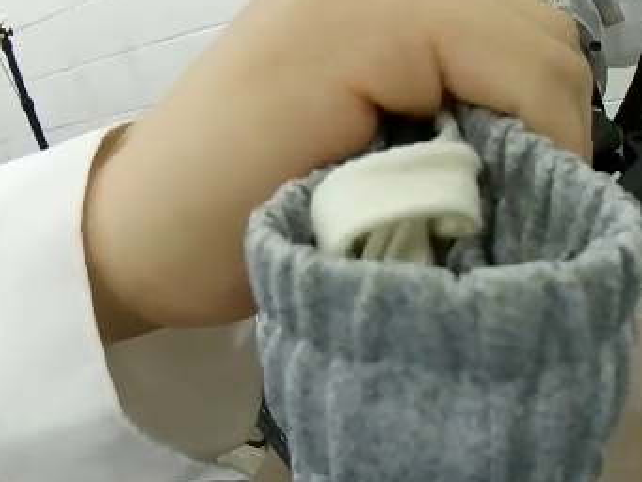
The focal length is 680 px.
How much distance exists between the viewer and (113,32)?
201.3 cm

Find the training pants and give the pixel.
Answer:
(439, 373)

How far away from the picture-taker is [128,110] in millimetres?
2125

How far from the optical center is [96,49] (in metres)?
2.060

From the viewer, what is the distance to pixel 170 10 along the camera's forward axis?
6.281 ft
